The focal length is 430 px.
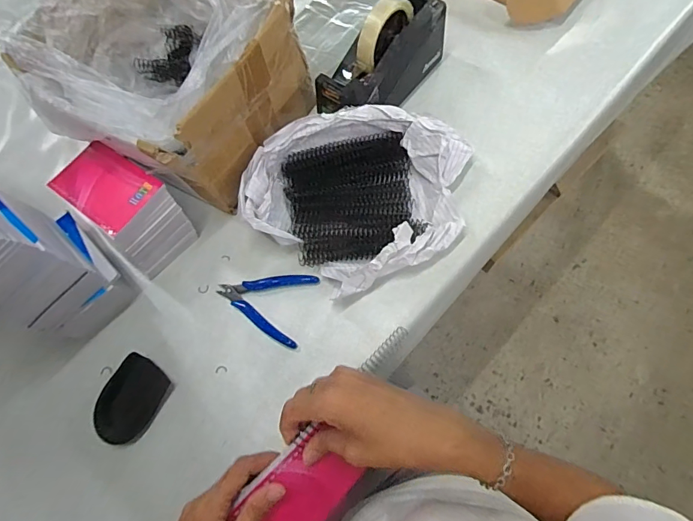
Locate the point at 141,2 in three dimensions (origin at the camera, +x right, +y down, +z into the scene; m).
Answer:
(-0.282, -0.355, 0.588)

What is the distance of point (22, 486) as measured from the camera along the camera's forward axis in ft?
1.573

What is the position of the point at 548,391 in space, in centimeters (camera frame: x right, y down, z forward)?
(58.9, 38.0, 124.3)

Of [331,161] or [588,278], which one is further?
[588,278]

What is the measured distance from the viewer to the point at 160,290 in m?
0.548

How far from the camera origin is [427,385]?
4.219 feet

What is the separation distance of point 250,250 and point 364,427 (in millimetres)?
294

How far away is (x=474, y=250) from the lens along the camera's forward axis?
513 mm

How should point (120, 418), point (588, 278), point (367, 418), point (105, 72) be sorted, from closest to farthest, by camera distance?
point (367, 418)
point (120, 418)
point (105, 72)
point (588, 278)

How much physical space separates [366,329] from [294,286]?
0.104 metres

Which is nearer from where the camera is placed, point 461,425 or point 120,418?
point 461,425

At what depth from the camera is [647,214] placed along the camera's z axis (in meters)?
1.409

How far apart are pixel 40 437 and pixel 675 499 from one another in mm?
1422

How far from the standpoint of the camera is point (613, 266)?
134.7cm

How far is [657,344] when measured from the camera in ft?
4.081

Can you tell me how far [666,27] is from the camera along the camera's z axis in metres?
0.633

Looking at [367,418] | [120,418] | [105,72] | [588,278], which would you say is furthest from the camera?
[588,278]

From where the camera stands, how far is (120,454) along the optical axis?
473 millimetres

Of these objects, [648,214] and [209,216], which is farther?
[648,214]

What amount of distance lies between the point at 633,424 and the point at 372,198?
1.121m

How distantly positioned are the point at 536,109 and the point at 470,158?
0.402 feet

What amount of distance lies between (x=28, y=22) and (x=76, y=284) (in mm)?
336

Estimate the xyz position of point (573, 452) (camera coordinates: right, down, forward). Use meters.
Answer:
(0.624, 0.528, 1.175)
